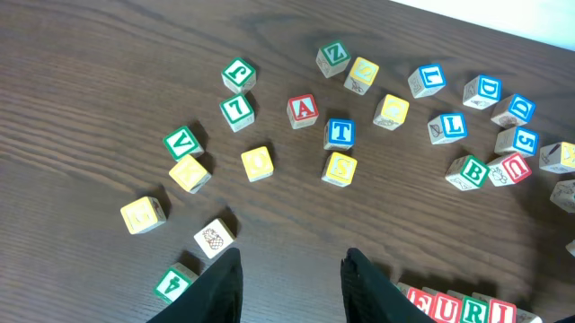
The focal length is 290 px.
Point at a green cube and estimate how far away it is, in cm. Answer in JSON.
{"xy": [181, 142], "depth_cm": 32.1}
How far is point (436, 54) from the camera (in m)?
0.405
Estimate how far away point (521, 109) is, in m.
0.365
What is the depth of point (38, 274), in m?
0.310
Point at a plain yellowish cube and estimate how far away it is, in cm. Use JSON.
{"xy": [190, 175], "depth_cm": 31.4}
